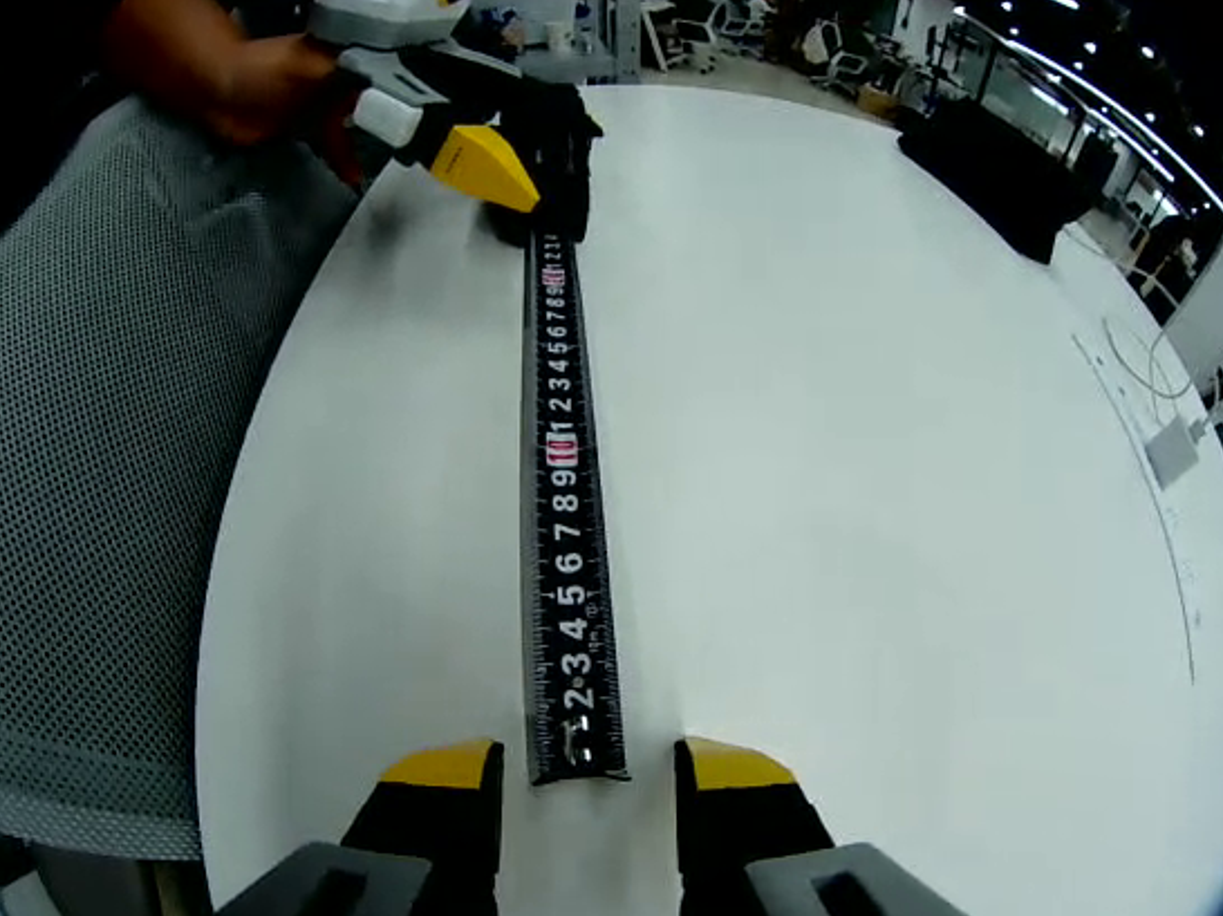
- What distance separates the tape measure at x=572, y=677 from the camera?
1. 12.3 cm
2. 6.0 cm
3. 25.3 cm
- 1
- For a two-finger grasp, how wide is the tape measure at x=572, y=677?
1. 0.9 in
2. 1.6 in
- 1
